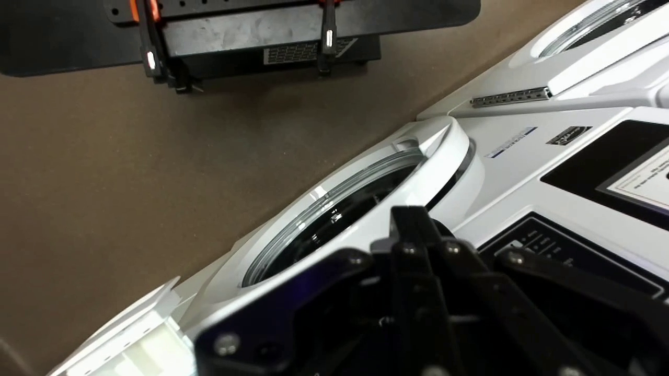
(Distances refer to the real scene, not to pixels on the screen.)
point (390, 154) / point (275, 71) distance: 55.5 cm
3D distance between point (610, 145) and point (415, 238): 34.1 cm
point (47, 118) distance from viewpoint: 111.4 cm
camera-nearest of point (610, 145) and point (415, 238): point (415, 238)
